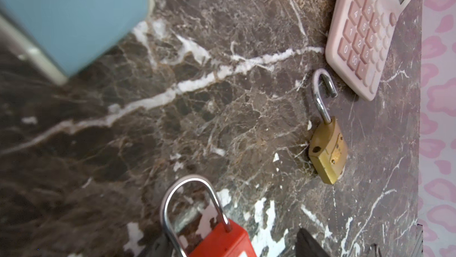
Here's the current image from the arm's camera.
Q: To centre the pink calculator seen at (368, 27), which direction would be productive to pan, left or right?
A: right
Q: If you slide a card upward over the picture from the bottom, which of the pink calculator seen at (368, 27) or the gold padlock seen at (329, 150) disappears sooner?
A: the gold padlock
